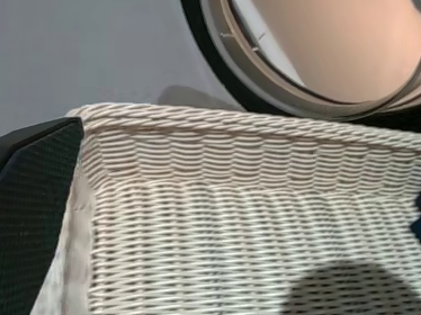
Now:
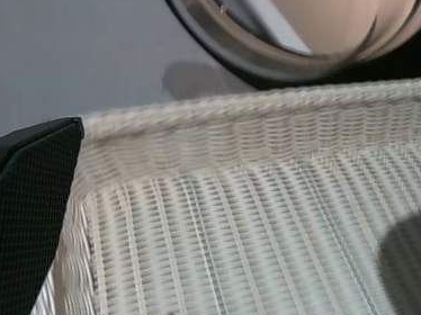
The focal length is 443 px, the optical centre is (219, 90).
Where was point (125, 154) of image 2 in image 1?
[150, 153]
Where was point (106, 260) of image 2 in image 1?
[110, 258]
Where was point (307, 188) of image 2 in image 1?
[321, 225]
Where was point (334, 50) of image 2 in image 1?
[365, 98]
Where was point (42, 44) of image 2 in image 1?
[60, 44]
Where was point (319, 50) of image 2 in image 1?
[349, 92]
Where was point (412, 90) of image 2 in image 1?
out of view
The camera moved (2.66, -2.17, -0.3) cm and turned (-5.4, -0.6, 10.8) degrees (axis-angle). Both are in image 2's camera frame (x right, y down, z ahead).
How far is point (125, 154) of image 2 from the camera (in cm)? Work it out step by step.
Match in image 1: (150, 153)
Lens distortion: small
Corrected for the turn = (150, 153) rotated by (5.4, 0.6, -10.8) degrees = (164, 122)
Parallax in x = 164 - 125 = 39 px
Pixels from centre = 164 - 219 = -55 px
Depth = (focal length · move right - pixels from centre · move ahead) / parallax = (443 · 2.66 - (-55) · (-0.3)) / 39 = (1178.38 - 16.5) / 39 = 1161.88 / 39 = 29.8 cm
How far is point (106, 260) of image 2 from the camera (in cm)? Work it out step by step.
Match in image 1: (110, 258)
Lens distortion: small
Corrected for the turn = (110, 258) rotated by (5.4, 0.6, -10.8) degrees = (147, 228)
Parallax in x = 147 - 106 = 41 px
Pixels from centre = 147 - 219 = -72 px
Depth = (focal length · move right - pixels from centre · move ahead) / parallax = (443 · 2.66 - (-72) · (-0.3)) / 41 = (1178.38 - 21.6) / 41 = 1156.78 / 41 = 28.2 cm
